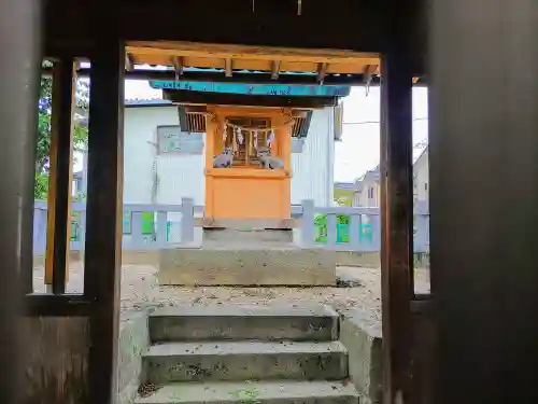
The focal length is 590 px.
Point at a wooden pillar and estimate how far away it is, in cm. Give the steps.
Location: (60, 176)
Edge pixels: (56, 292), (65, 59)
Apparent size = sqrt((65 - 56)^2 + (292 - 59)^2) = 233 px
Physical size ≈ 129.9 cm
Depth = focal length * physical size / apparent size = 590 * 129.9 / 233 = 328.9 cm
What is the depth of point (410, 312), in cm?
328.1
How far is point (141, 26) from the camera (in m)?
3.219
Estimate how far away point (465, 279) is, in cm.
223.4
